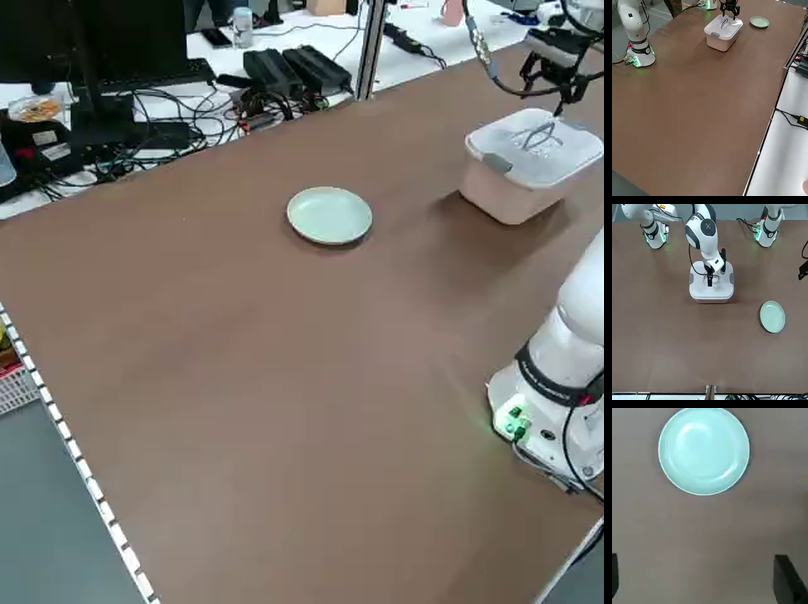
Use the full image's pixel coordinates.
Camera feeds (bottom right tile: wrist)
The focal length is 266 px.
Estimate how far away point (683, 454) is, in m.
0.59
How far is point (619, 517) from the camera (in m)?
0.63
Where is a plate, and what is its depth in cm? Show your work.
Pixel: (704, 449)
Edges: (658, 449), (750, 449)
Span in pixels = 750 - 658 = 92 px
True span ≈ 20.2 cm
Depth = focal length * true span / span in pixels = 266 * 20.2 / 92 = 58.4 cm
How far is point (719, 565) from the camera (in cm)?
65.1
